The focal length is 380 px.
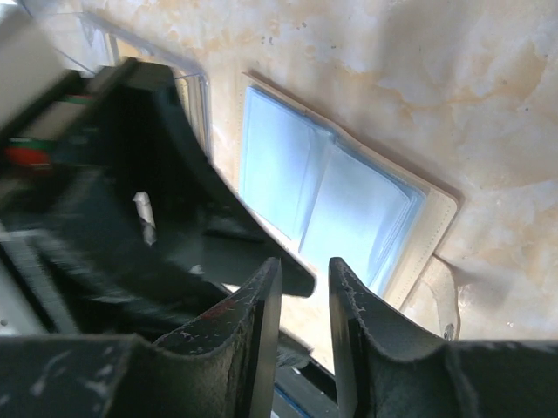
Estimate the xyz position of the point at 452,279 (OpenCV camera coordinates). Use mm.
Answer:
(94, 38, 196)

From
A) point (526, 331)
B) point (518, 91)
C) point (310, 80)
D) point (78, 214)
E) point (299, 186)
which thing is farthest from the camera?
point (299, 186)

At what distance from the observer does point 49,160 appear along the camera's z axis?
10.4 cm

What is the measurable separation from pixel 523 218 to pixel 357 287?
0.10 meters

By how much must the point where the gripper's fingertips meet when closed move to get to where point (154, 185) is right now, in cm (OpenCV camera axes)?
(-5.8, -3.0, 0.3)

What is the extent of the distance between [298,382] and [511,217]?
0.30 m

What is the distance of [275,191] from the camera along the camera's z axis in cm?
26.3

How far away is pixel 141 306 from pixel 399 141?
0.14 metres

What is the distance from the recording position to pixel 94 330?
0.13m

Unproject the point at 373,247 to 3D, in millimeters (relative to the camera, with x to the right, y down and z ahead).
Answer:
(55, 23, 216)

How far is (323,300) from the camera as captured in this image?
0.969 feet

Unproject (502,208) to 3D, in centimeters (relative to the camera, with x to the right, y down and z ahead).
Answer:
(10.1, 0.0, 16.1)

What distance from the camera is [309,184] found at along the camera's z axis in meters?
0.23

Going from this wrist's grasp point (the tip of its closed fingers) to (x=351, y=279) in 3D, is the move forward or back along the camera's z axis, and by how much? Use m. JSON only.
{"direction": "back", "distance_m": 0.034}

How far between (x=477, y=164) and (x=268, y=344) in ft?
0.40

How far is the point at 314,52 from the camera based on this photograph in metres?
0.20

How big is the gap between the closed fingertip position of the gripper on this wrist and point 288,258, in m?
0.03

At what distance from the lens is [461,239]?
0.18 meters

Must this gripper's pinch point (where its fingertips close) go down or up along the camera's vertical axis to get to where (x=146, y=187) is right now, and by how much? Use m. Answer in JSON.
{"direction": "up", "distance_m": 0.030}

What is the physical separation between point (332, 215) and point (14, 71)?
16.6 centimetres

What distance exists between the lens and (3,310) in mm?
115

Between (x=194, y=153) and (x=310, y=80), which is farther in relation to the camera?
(x=310, y=80)

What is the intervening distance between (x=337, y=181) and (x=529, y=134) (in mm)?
100

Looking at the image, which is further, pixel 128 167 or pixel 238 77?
pixel 238 77

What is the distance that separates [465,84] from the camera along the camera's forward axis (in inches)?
5.99

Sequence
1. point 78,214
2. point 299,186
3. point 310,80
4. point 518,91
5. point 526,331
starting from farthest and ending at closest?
point 299,186
point 310,80
point 526,331
point 518,91
point 78,214

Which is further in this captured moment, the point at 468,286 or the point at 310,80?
the point at 310,80
